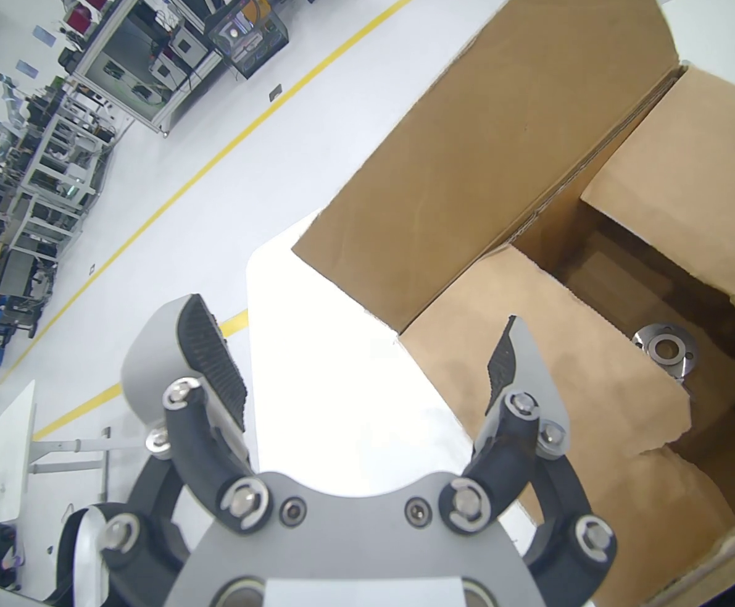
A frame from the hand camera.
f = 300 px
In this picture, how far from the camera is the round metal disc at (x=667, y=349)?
approximately 11.2 in
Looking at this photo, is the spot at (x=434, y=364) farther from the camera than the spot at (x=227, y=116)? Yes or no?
no
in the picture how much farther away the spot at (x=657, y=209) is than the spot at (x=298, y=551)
approximately 6.4 in
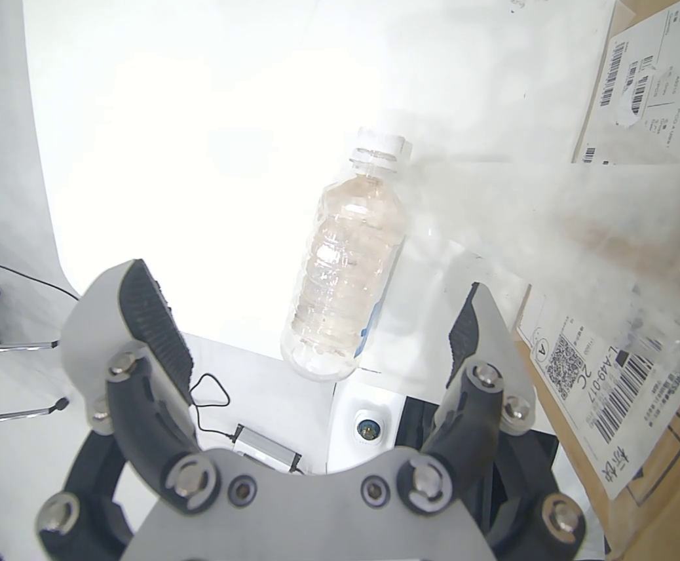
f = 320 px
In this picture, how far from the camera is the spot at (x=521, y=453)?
approximately 3.2 in
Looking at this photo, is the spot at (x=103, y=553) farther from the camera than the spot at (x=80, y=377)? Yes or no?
no
